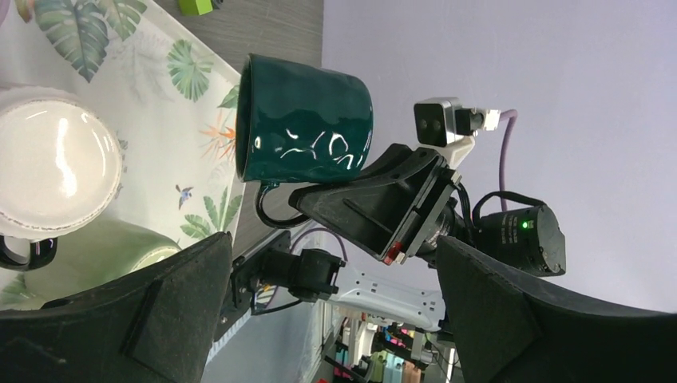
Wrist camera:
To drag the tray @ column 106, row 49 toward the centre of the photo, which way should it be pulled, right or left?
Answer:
right
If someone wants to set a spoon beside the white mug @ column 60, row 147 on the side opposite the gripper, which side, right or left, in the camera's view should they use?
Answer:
left
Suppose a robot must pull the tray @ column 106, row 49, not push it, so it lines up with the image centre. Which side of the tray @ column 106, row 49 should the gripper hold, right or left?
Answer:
right
